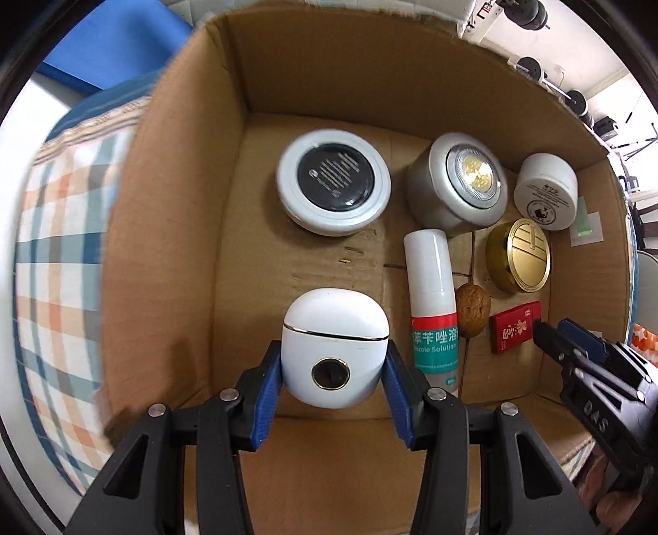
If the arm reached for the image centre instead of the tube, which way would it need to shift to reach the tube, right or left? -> right
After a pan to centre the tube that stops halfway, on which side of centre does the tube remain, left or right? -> right
